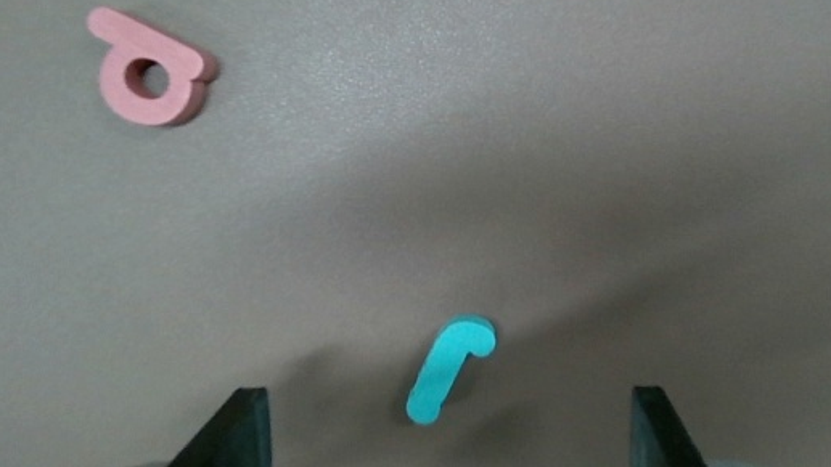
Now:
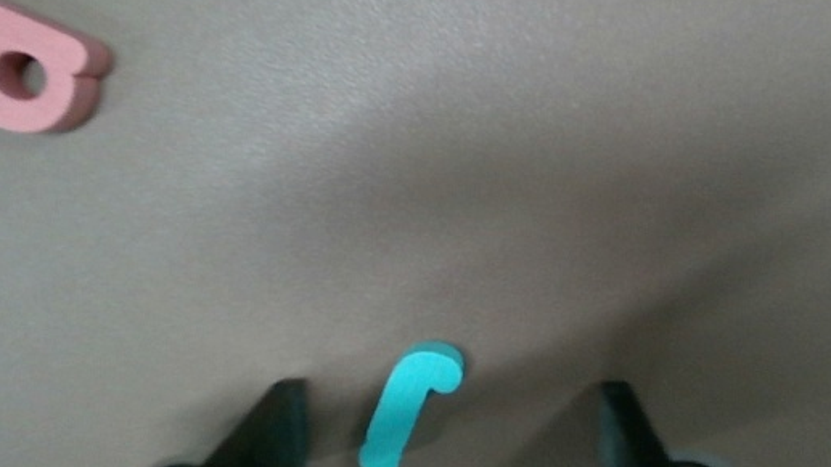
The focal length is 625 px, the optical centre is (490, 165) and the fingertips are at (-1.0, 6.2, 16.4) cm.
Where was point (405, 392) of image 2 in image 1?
[448, 354]
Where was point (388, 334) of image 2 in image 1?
[432, 308]
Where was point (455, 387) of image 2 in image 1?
[490, 352]
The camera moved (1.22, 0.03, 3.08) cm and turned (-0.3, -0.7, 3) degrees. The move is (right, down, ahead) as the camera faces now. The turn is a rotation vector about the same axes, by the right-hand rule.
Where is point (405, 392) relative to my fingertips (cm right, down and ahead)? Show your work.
In image 1: (448, 354)
Lens distortion: small
With the camera's turn undone = (448, 354) rotated by (0.3, 0.7, -3) degrees = (466, 352)
Disparity in x = 466 - 405 = 61 px
Pixels from centre = 466 - 490 = -24 px
Depth = (focal length * move right - pixels from centre * move ahead) / disparity = (625 * 1.22 - (-24) * 3.08) / 61 = (762.5 - (-73.92)) / 61 = 836.42 / 61 = 13.7 cm
Right of the camera = (x - centre x) * depth / focal length = (405 - 490) * 13.7 / 625 = -1.9 cm
Down from the camera = (y - centre y) * depth / focal length = (392 - 165) * 13.7 / 625 = 5.0 cm
Offset = (right, down, depth) - fingertips = (-1.9, 5.0, 13.7) - (-1.0, 6.2, 16.4) = (-0.9, -1.2, -2.7) cm
If I closed now, would that point be between the fingertips? maybe
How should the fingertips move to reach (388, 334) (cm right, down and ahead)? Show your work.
In image 1: (432, 308)
Lens distortion: small
With the camera's turn undone = (432, 308) rotated by (0.3, 0.7, -3) degrees = (447, 307)
Disparity in x = 447 - 388 = 59 px
Pixels from centre = 447 - 490 = -43 px
Depth = (focal length * move right - pixels from centre * move ahead) / disparity = (625 * 1.22 - (-43) * 3.08) / 59 = (762.5 - (-132.44)) / 59 = 894.94 / 59 = 15.2 cm
Right of the camera = (x - centre x) * depth / focal length = (388 - 490) * 15.2 / 625 = -2.5 cm
Down from the camera = (y - centre y) * depth / focal length = (334 - 165) * 15.2 / 625 = 4.1 cm
Offset = (right, down, depth) - fingertips = (-2.5, 4.1, 15.2) - (-1.0, 6.2, 16.4) = (-1.5, -2.1, -1.2) cm
If I closed now, would that point be between the fingertips? no
